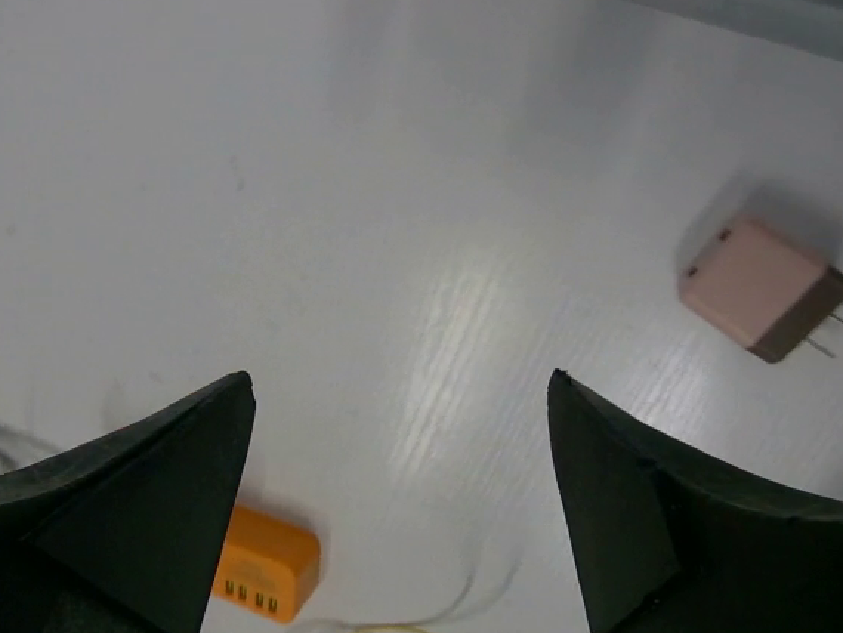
Prompt: If a marble started at the pink USB charger block at column 766, row 290 and rolled straight toward the right edge of the photo, would it cross the photo's centre line?
Response: no

Prompt: With one ping from a sonar on the camera, would it pick up the echo off the pink USB charger block at column 766, row 290 before the one off the yellow charger?
Response: yes

Prompt: Would a line sliding down from the top of the photo reach the yellow charger before the pink USB charger block at column 766, row 290?
Response: no

Prompt: If the yellow charger were shoved straight away from the pink USB charger block at column 766, row 290, which way would it slide in the camera's view, right or left?
Response: left

